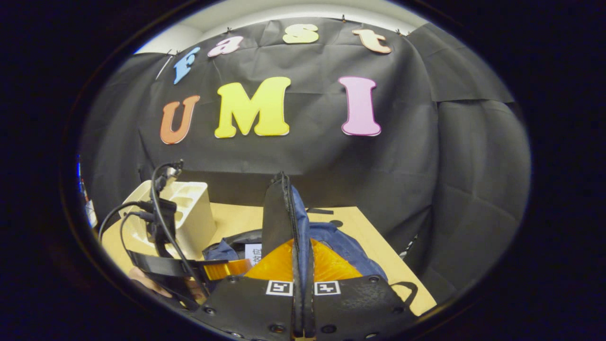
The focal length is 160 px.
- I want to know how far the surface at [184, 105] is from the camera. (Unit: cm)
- 57.1 cm.
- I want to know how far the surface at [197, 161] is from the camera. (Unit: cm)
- 66.1 cm.
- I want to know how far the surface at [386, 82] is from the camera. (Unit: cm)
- 46.9 cm.
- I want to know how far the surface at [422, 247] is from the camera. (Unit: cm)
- 58.0 cm.
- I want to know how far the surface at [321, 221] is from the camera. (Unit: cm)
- 61.5 cm.
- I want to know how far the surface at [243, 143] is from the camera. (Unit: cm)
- 63.1 cm.
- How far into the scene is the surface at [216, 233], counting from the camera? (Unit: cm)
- 47.4 cm.
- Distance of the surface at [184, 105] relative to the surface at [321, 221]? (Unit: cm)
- 98.8 cm.
